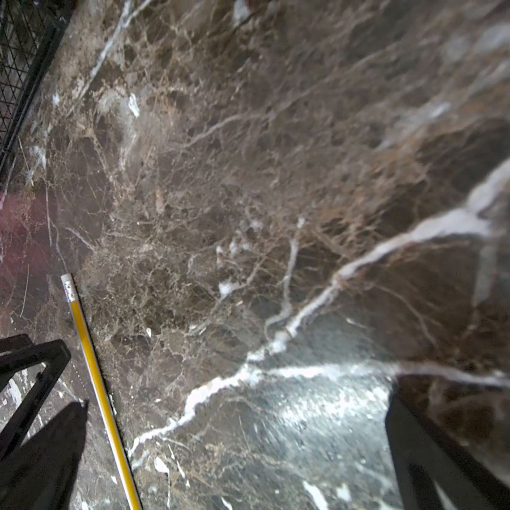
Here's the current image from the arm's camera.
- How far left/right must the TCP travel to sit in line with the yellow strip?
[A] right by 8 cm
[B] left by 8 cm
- B
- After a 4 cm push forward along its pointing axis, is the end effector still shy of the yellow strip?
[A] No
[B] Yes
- B
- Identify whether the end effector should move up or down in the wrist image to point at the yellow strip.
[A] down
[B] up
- A
